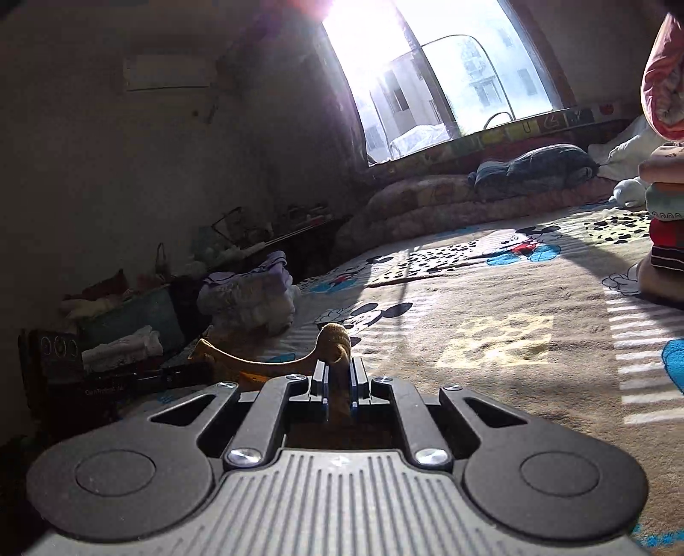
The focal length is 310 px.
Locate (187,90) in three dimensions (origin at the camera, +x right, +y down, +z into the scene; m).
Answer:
(-1.150, -1.526, 1.915)

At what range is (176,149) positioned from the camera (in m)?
1.855

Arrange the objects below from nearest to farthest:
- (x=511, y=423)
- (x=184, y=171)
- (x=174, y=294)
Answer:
1. (x=511, y=423)
2. (x=174, y=294)
3. (x=184, y=171)

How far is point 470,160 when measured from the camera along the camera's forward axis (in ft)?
5.018

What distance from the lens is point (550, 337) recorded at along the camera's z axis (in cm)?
32.0

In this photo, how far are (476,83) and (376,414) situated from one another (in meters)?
1.946

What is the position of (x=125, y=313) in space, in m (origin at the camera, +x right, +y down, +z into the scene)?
(-0.931, 0.108, 1.180)

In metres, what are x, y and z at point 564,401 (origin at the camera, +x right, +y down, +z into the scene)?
(0.202, 0.101, 0.218)

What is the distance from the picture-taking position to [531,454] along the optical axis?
52 millimetres

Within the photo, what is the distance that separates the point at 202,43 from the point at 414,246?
2.247 meters

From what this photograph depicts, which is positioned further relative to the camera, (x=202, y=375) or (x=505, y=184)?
(x=505, y=184)

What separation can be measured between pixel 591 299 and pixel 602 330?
87mm

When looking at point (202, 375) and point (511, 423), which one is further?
point (202, 375)

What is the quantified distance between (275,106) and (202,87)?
0.655 metres

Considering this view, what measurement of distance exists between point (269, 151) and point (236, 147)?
0.859 feet

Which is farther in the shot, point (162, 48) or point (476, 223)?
point (162, 48)

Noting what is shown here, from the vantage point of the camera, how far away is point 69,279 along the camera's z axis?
130.1 centimetres

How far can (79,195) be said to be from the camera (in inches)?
53.51

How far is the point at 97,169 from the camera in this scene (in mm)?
1440

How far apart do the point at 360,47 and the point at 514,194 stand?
149.4 cm

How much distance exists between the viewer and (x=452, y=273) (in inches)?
27.69

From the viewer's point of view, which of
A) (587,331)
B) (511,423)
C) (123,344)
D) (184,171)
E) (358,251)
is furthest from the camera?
(184,171)

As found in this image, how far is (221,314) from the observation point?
0.726 meters
